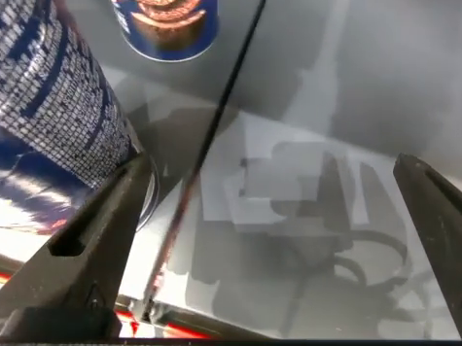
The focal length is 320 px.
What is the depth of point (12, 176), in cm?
8.3
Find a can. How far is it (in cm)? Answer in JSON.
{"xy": [168, 23], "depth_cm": 19.3}
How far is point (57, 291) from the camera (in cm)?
6.6
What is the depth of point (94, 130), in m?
0.103
